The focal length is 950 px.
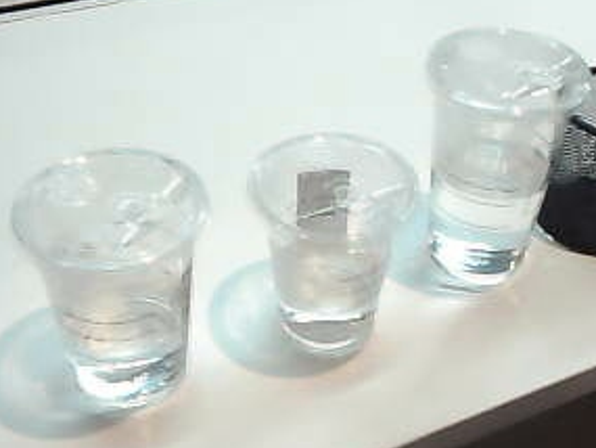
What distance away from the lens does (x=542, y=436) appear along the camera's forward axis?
141.2cm

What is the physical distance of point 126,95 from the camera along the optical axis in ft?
2.558

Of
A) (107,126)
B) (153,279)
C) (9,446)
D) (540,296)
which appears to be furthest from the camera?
(107,126)

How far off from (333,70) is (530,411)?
0.368 meters

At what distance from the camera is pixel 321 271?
500 mm

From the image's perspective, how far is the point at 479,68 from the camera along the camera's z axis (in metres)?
0.545

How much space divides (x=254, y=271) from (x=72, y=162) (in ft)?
0.541

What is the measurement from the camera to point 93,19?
87.0cm

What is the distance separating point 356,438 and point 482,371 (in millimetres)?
90

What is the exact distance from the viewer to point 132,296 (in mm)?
478

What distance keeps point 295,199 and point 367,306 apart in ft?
0.248

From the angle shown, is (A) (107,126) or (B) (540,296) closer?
(B) (540,296)

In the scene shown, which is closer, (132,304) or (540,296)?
(132,304)

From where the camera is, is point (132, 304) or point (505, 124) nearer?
point (132, 304)

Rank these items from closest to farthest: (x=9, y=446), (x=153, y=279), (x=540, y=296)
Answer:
1. (x=153, y=279)
2. (x=9, y=446)
3. (x=540, y=296)

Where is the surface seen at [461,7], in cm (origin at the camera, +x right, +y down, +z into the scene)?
(15.9, -21.1, 91.2)

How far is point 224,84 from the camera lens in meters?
0.795

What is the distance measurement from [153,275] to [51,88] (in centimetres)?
36.3

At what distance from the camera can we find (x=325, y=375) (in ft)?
1.835

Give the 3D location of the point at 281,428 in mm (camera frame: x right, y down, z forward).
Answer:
(-9, 112, 530)

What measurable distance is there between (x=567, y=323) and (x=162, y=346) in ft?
0.832

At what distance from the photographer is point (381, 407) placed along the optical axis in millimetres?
543

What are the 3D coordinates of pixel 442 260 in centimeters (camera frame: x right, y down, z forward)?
(9.4, 2.4, 61.9)
